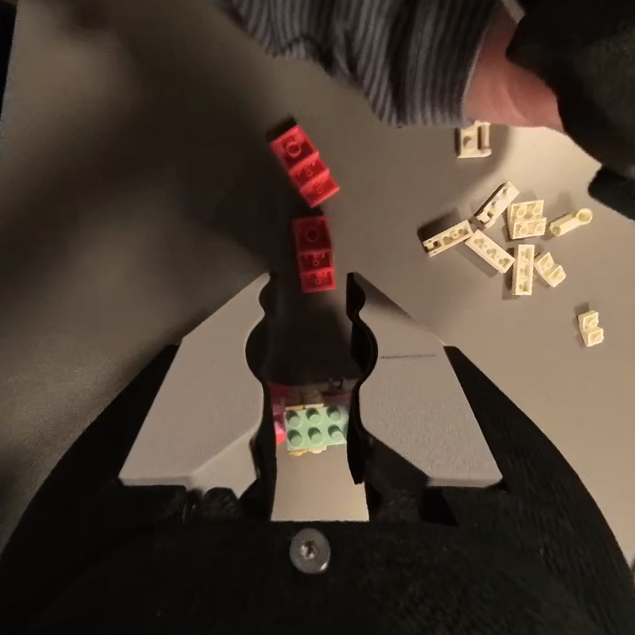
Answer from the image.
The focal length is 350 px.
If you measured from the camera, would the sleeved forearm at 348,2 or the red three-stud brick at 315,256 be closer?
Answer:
the sleeved forearm
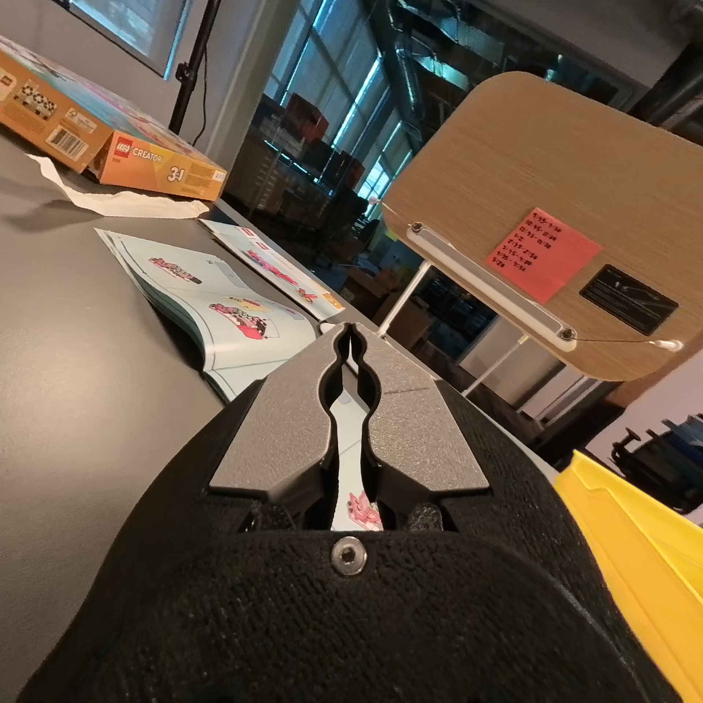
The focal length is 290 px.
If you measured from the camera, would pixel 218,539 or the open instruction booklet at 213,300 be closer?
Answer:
pixel 218,539
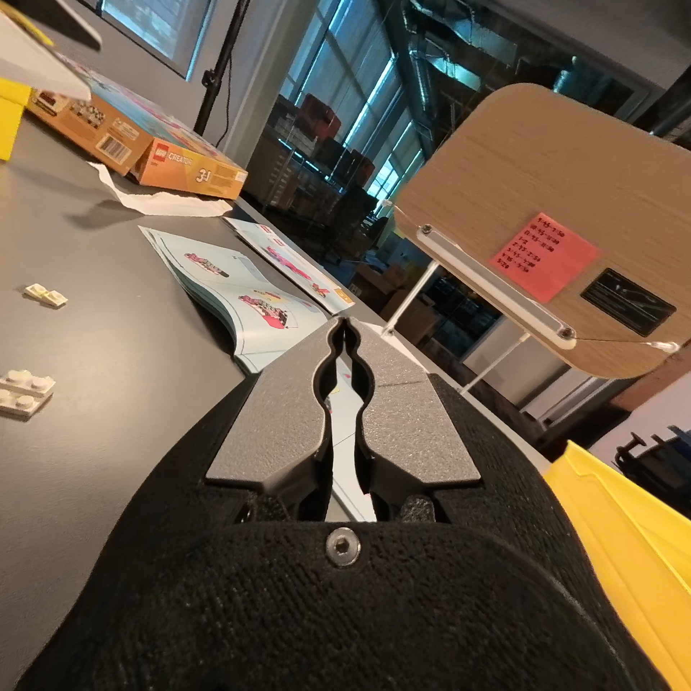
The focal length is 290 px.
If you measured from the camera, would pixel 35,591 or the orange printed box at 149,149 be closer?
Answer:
pixel 35,591
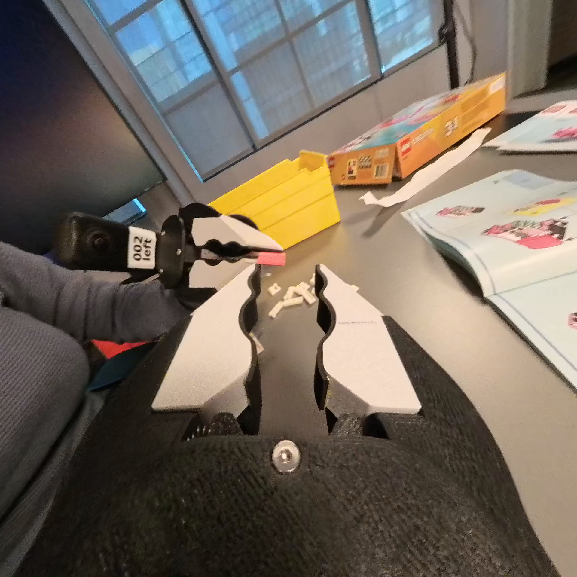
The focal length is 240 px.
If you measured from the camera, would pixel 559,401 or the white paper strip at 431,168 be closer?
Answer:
pixel 559,401
